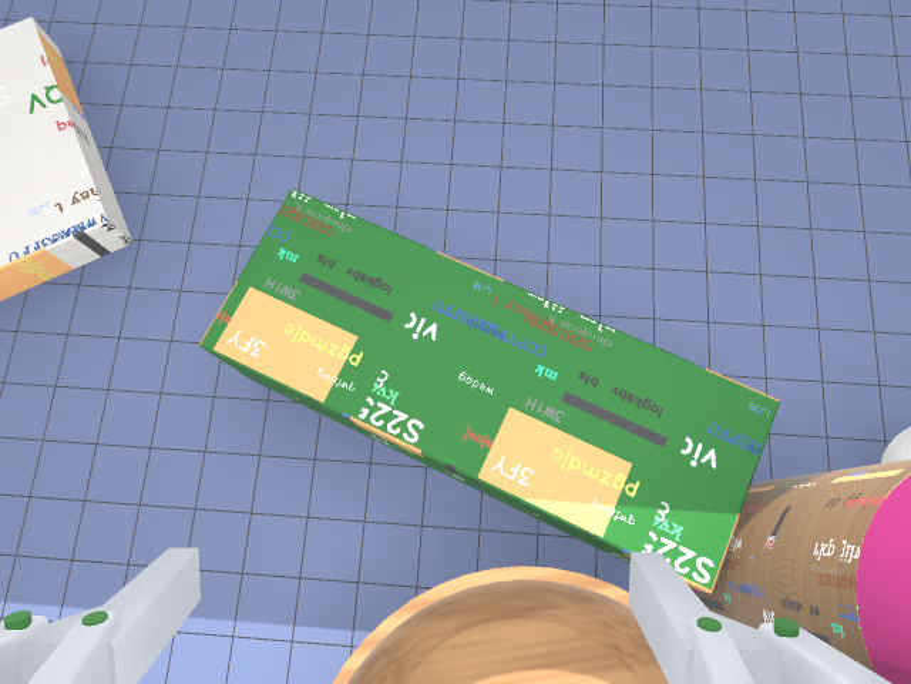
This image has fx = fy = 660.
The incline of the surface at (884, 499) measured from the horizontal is 89°.
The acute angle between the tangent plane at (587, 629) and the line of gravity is 46°.
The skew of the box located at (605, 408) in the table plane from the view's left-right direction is 26°.
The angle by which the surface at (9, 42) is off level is 0°.
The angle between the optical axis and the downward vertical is 15°.
